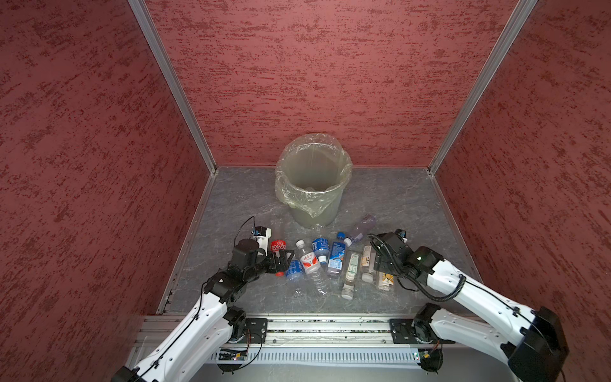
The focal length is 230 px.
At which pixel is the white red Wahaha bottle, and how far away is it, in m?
(309, 261), 0.852 m
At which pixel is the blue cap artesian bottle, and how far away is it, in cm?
(338, 249), 87.8 cm
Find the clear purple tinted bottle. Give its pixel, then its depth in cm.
(368, 223), 100.7 cm
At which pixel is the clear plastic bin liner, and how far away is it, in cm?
(311, 168), 100.6 cm
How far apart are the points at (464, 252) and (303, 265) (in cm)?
69.5
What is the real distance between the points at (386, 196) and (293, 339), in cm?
72.1
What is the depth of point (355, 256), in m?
0.867
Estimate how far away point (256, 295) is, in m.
0.836
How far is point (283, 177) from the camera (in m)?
0.823
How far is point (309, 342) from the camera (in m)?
0.750
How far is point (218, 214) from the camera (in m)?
1.063
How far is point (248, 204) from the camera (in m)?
1.100
